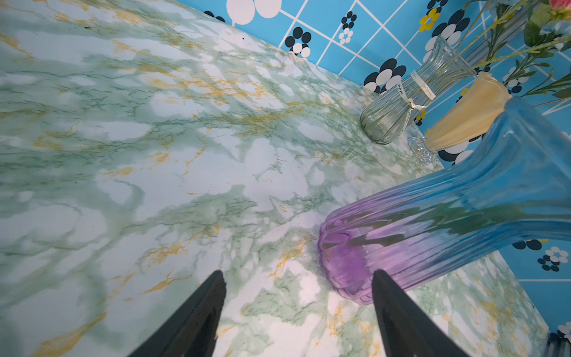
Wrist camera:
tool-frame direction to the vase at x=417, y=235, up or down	down
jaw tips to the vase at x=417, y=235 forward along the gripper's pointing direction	5.9 centimeters
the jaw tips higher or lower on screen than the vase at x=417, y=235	lower
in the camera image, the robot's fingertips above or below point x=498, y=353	above
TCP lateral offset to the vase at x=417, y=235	9.9 centimeters to the right
